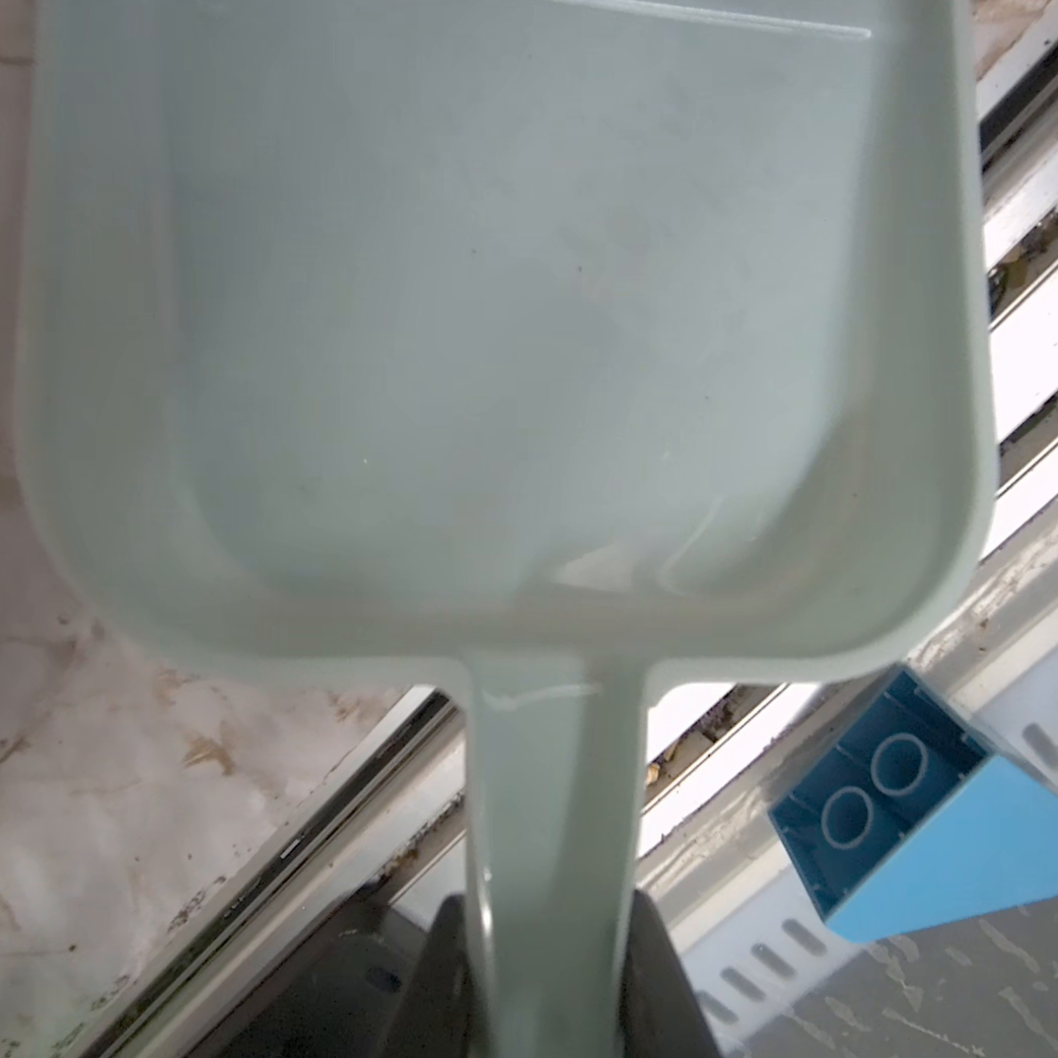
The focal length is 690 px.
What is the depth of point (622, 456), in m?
0.109
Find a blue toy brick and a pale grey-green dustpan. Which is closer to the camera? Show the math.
Blue toy brick: pixel (926, 835), depth ≈ 13.5 cm
Pale grey-green dustpan: pixel (502, 277), depth ≈ 10.7 cm
Compare the depths: 10.7 < 13.5
Closer to the camera: pale grey-green dustpan
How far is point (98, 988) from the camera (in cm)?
18.6
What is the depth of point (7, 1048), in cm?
19.2
